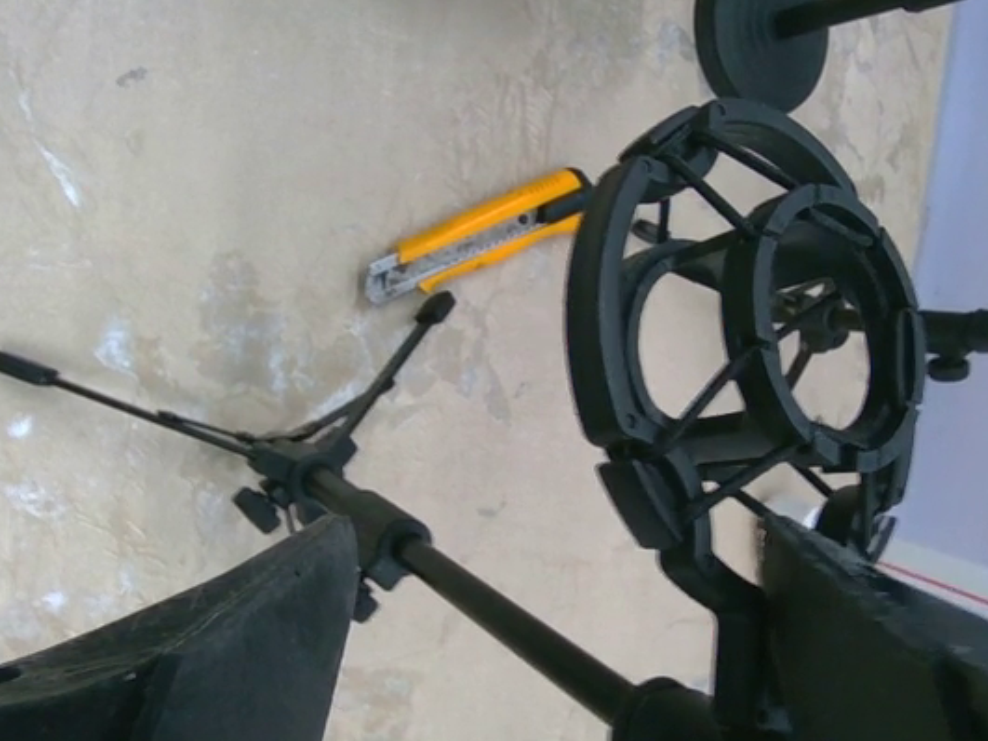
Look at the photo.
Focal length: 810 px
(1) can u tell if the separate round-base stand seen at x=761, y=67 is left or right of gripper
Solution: Right
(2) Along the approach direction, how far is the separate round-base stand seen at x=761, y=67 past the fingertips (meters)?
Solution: 0.41 meters
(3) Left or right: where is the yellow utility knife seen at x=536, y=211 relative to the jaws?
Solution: Left
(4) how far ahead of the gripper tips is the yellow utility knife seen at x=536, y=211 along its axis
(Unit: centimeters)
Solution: 28 centimeters
